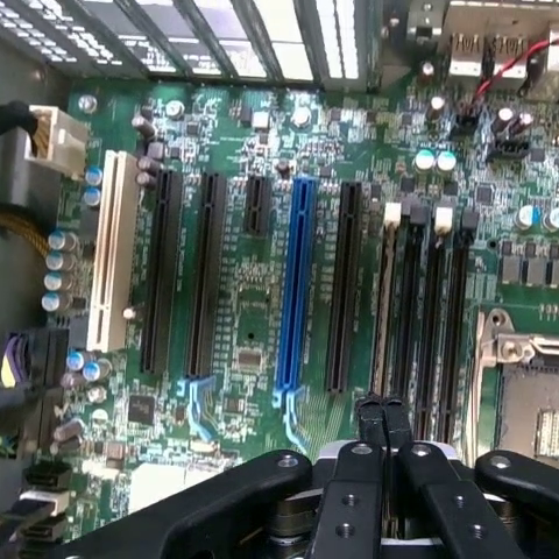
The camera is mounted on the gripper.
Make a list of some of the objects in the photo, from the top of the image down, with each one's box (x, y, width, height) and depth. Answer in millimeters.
- white plastic power connector: [24, 105, 66, 74]; 195 mm
- white plastic power connector: [86, 150, 54, 202]; 194 mm
- white plastic power connector: [383, 203, 19, 25]; 184 mm
- white plastic power connector: [434, 206, 19, 30]; 182 mm
- white plastic power connector: [19, 490, 51, 27]; 202 mm

